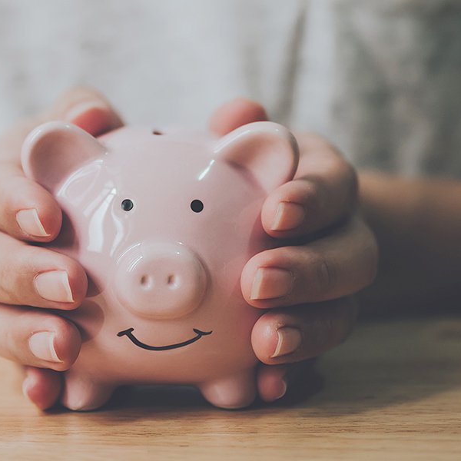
- the piggy bank at (163, 250) distance from viewpoint (inches): 11.9
- camera depth of the spot at (203, 167) (inches): 12.4
- the spot at (257, 355) depth from viewpoint (inches): 12.3
- range to the spot at (43, 341) (inches): 12.1
- the spot at (197, 342) distance from lens (inches): 12.2
- range the piggy bank at (163, 250) to the spot at (257, 355) (inches): 1.6
- the spot at (43, 341) to the spot at (203, 167) dist (inches): 2.7
